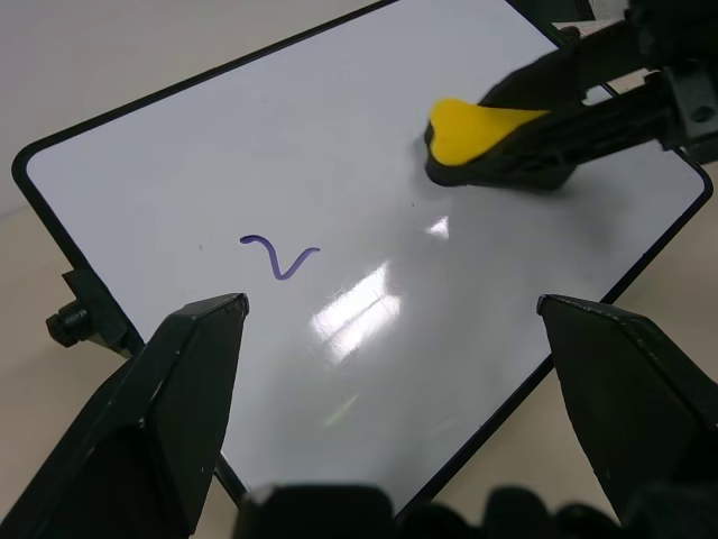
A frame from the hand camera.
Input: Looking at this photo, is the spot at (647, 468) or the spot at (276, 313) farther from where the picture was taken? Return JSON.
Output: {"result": "spot at (276, 313)"}
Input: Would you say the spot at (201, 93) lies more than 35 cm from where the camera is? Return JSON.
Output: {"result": false}
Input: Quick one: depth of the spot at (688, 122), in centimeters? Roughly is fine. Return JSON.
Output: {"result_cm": 15}
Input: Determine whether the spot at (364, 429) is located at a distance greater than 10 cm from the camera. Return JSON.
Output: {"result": true}
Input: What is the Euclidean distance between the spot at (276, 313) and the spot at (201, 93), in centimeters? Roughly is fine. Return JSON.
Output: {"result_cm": 11}
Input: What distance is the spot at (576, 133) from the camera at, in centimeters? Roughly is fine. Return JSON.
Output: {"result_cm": 16}
